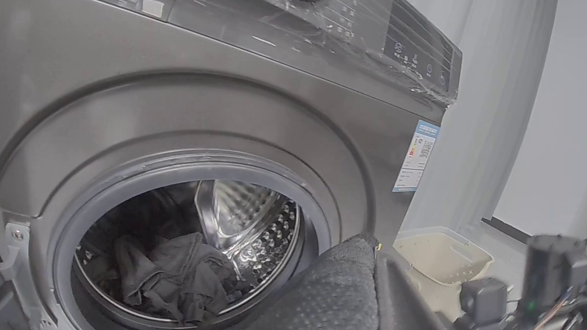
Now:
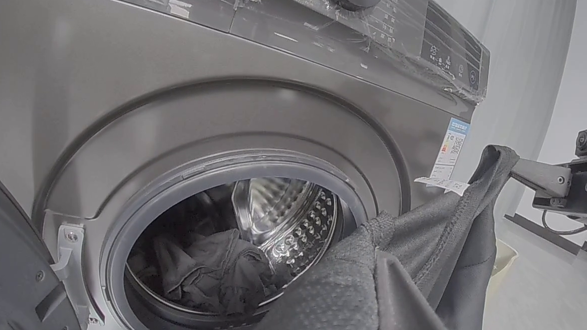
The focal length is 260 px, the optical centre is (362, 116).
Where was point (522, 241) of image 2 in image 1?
[499, 245]
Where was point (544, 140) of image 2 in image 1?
[521, 145]
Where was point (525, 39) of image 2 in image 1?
[503, 44]
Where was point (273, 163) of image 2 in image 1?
[219, 164]
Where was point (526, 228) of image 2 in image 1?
[503, 232]
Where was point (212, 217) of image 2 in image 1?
[176, 220]
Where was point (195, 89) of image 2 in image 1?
[133, 83]
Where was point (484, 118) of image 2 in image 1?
[458, 123]
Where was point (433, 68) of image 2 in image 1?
[398, 67]
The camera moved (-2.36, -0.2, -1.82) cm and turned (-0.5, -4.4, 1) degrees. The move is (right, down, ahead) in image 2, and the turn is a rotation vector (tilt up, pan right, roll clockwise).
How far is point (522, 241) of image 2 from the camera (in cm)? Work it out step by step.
Match in image 1: (499, 245)
Lens distortion: too large to triangulate
Depth by eye ~ 175.7 cm
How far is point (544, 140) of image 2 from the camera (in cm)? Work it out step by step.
Match in image 1: (521, 145)
Lens distortion: too large to triangulate
Depth by eye ~ 205.8 cm
